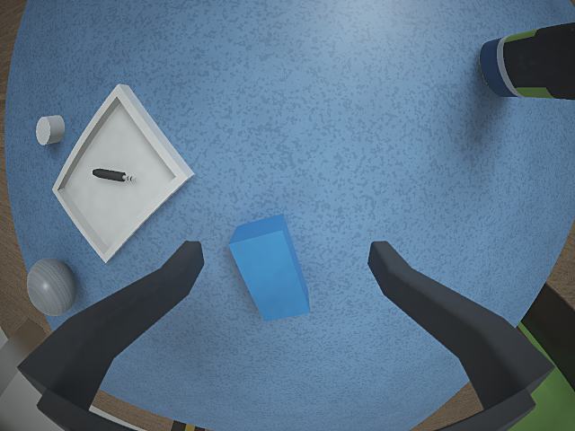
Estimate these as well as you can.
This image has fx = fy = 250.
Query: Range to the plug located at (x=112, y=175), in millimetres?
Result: 167 millimetres
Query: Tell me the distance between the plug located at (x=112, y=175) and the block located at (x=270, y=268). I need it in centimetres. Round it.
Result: 15 centimetres
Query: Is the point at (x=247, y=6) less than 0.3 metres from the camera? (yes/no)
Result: Yes
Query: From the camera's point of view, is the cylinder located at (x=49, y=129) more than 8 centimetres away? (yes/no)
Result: Yes
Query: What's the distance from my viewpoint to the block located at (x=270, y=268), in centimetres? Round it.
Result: 17 centimetres
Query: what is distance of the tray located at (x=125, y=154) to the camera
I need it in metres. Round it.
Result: 0.17 metres
